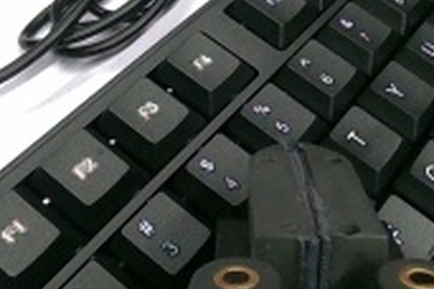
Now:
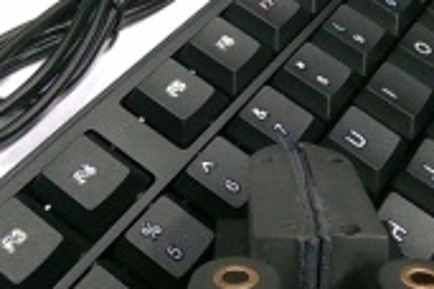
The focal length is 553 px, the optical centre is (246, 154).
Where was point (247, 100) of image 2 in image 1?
[331, 16]
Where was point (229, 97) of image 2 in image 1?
[315, 13]
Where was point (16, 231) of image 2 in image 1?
[148, 105]
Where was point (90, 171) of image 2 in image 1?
[205, 61]
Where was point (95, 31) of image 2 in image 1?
out of view
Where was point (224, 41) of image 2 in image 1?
out of view
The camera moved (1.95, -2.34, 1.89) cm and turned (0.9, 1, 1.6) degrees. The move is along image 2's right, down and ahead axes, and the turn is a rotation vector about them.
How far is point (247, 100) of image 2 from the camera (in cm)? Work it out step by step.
In image 1: (331, 16)
Lens distortion: small
Without the rotation = (331, 16) rotated by (-0.9, -1, -1.6) degrees = (317, 23)
Disparity in y = 23 - 100 = -77 px
Pixels from centre = 23 - 154 = -131 px
Depth = (focal length × move down - pixels from centre × move ahead) / disparity = (553 × (-2.34) - (-131) × 1.89) / (-77) = (-1294.02 - (-247.59)) / (-77) = -1046.43 / (-77) = 13.6 cm
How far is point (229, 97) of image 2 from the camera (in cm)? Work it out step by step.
In image 1: (315, 13)
Lens distortion: small
Without the rotation = (315, 13) rotated by (-0.9, -1, -1.6) degrees = (301, 21)
Disparity in y = 21 - 97 = -76 px
Pixels from centre = 21 - 154 = -133 px
Depth = (focal length × move down - pixels from centre × move ahead) / disparity = (553 × (-2.34) - (-133) × 1.89) / (-76) = (-1294.02 - (-251.37)) / (-76) = -1042.65 / (-76) = 13.7 cm
